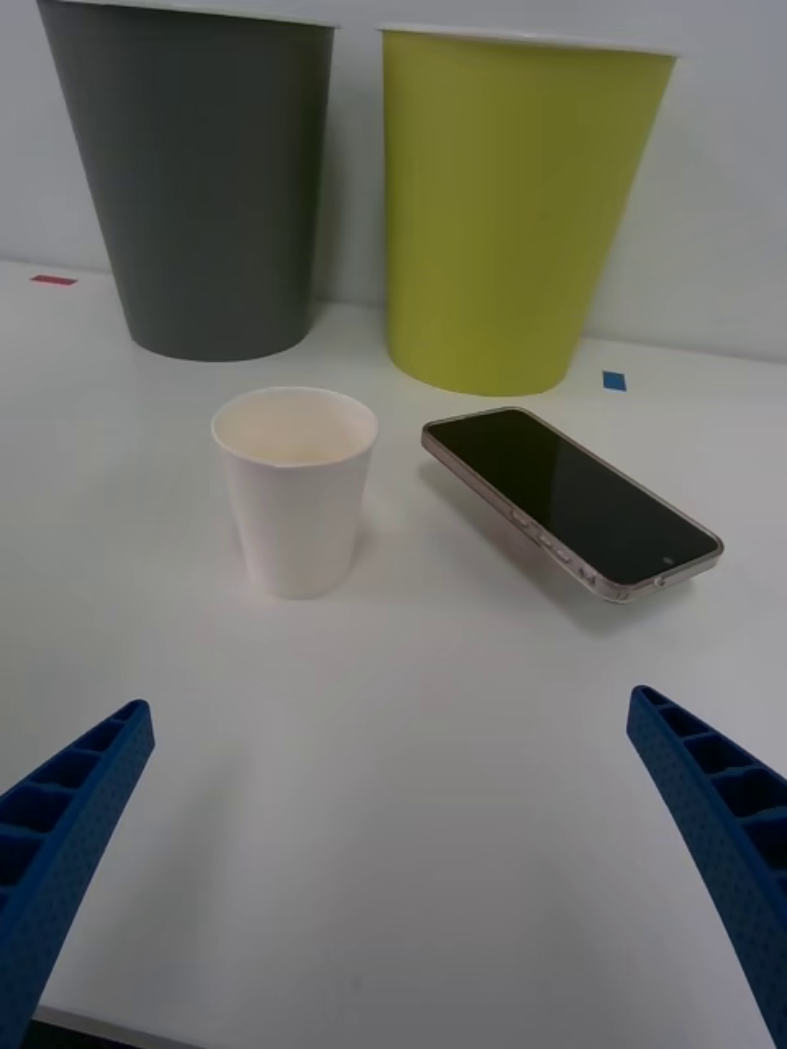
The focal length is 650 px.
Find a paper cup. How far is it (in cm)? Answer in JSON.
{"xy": [295, 479], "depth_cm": 25.7}
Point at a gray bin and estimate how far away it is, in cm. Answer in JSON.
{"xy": [204, 169], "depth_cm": 43.4}
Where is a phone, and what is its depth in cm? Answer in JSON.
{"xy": [610, 533], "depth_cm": 31.0}
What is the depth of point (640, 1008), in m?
0.185
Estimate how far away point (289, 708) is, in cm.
25.9
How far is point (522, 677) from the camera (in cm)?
28.1
